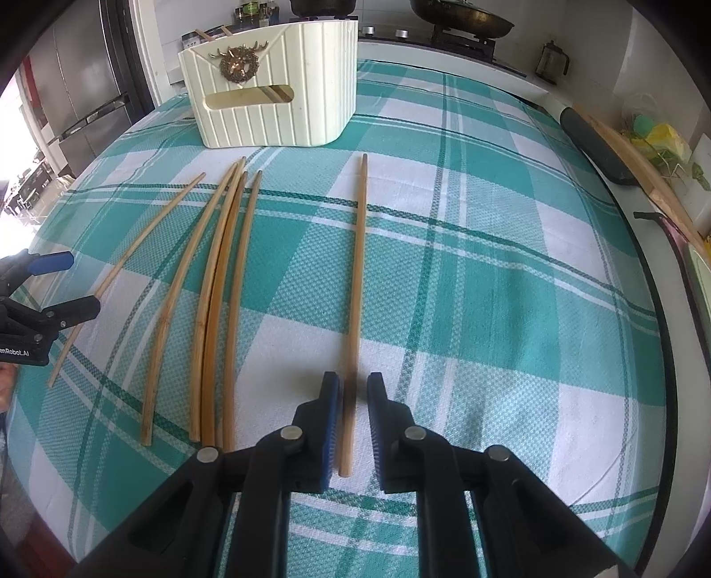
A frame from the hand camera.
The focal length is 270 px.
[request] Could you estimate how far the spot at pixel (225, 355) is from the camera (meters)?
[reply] Approximately 0.128 m.
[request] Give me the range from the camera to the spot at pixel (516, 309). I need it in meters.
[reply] Approximately 0.144 m.
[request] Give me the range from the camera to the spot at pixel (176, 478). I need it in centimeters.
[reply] Approximately 5.1 cm.
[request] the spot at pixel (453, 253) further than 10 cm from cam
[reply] Yes.
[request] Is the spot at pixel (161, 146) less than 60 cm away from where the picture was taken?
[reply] Yes.
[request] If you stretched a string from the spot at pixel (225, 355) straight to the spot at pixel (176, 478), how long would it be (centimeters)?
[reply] Approximately 8.1 cm.
